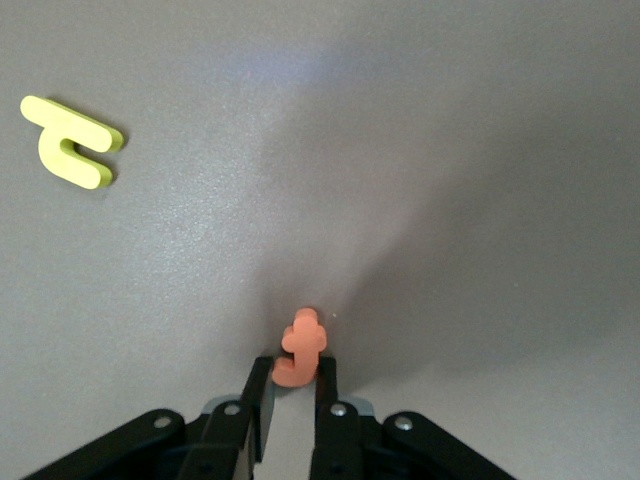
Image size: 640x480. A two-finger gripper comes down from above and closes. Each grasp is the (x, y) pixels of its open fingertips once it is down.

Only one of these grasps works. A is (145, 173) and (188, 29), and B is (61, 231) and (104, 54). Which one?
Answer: B

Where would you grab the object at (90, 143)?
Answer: [[56, 199], [91, 82]]

